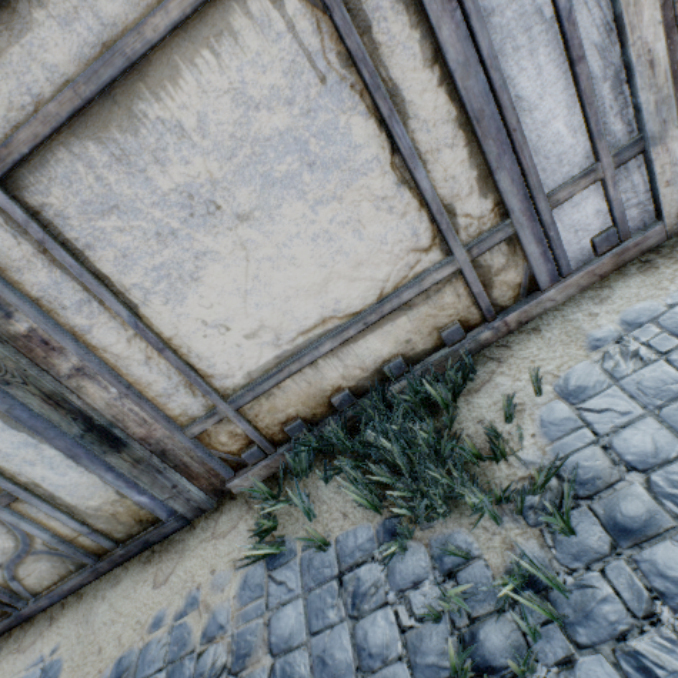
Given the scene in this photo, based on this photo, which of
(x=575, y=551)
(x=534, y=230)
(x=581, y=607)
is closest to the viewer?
(x=581, y=607)

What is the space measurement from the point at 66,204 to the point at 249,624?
2.46 meters

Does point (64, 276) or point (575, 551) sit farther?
point (64, 276)

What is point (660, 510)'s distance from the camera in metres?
1.87

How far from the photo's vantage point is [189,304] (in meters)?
2.65

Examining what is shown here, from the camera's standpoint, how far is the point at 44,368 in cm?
270

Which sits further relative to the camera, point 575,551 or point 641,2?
point 641,2

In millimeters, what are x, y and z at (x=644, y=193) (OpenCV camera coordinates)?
(1805, -855, 2788)

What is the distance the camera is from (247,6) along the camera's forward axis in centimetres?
203

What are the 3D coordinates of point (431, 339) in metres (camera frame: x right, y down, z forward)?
(0.61, 0.01, 3.05)

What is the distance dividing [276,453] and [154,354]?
112cm

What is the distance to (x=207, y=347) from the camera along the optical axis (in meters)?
2.81

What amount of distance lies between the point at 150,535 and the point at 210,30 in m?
3.31

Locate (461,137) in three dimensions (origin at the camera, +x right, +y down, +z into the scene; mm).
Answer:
(640, -1048, 2454)

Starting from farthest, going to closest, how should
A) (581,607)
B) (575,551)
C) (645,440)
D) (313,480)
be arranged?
(313,480)
(645,440)
(575,551)
(581,607)

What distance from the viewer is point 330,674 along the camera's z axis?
208cm

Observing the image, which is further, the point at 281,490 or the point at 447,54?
the point at 281,490

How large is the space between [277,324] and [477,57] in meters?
1.72

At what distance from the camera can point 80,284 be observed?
2492 mm

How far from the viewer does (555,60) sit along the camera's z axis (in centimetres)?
235

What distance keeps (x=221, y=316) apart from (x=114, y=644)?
2361 millimetres

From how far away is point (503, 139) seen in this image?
2.46 meters

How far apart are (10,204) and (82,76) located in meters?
0.71
